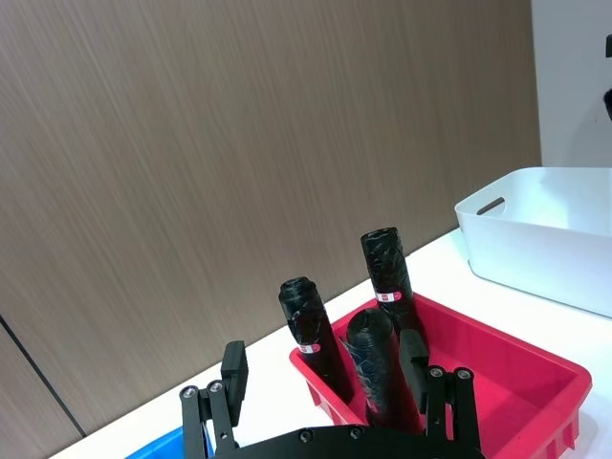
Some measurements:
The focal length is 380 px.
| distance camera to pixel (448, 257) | 67 cm |
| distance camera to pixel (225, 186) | 54 cm |
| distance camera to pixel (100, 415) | 52 cm |
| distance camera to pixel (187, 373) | 57 cm |
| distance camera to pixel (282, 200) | 59 cm |
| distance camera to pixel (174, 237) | 52 cm |
